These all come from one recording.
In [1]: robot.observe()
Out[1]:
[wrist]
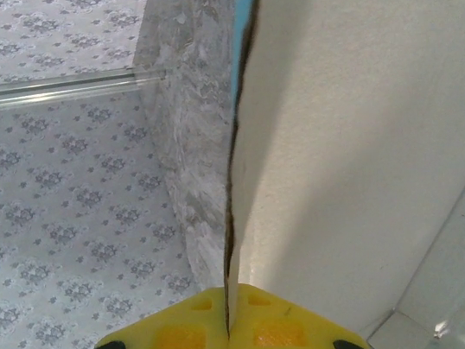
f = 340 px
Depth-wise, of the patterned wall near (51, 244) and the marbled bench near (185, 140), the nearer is the marbled bench.
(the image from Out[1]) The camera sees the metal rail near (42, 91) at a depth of 68 cm.
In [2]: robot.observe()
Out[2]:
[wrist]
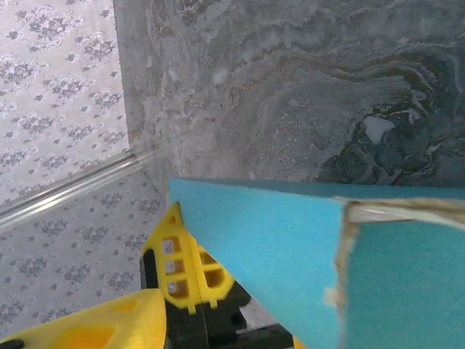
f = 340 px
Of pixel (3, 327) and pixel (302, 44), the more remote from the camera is pixel (3, 327).
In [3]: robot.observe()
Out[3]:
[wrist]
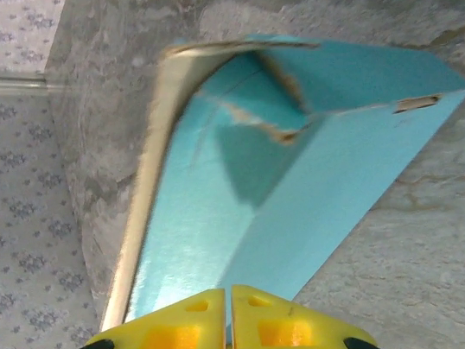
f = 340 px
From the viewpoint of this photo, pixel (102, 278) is 64 cm away.
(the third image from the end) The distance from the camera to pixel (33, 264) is 63 cm.
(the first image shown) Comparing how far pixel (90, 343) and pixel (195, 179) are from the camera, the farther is pixel (90, 343).
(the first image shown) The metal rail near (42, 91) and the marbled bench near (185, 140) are 37 cm apart.
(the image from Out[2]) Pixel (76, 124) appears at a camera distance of 63 cm.
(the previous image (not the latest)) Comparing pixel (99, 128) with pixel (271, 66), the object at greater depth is pixel (99, 128).
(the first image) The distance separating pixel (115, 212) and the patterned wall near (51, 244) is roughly 14 cm.
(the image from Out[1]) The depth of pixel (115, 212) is 71 cm.
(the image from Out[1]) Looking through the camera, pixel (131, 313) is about 68 cm away.
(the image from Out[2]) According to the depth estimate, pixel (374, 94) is 22 cm from the camera.
